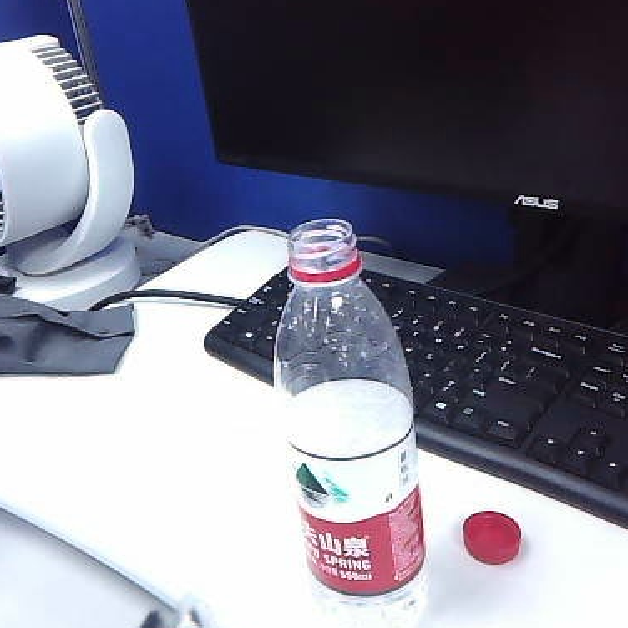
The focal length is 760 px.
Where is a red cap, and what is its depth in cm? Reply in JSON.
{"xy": [491, 535], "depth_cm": 44.3}
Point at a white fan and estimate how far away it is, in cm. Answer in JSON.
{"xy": [24, 152], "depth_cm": 73.3}
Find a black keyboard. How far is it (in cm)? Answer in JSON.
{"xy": [531, 384], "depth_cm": 52.8}
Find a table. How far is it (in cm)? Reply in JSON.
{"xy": [116, 476], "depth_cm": 55.0}
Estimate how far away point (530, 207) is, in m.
0.53
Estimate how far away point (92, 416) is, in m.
0.62
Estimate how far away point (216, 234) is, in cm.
99.0
